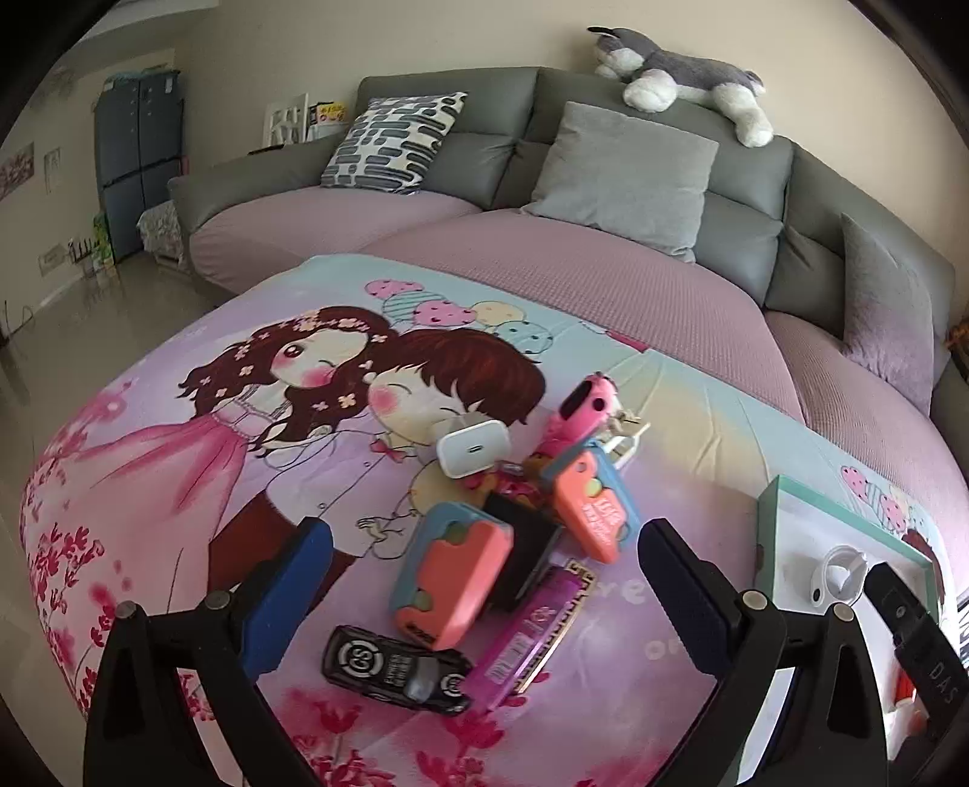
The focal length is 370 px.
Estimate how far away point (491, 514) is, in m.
0.177
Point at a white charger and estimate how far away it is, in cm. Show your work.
Location: (473, 451)
Endpoints: (436, 454), (507, 432)
Apparent size = √((507 - 436)² + (454 - 432)²) = 74 px
Physical size ≈ 4.4 cm
Distance = focal length × physical size / apparent size = 370 × 4.4 / 74 = 22.0 cm
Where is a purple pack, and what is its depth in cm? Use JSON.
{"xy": [533, 636], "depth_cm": 14.8}
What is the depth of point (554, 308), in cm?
44.1
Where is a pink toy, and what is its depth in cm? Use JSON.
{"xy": [579, 409], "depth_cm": 22.2}
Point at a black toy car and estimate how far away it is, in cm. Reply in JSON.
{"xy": [397, 669], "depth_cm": 12.9}
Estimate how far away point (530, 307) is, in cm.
41.5
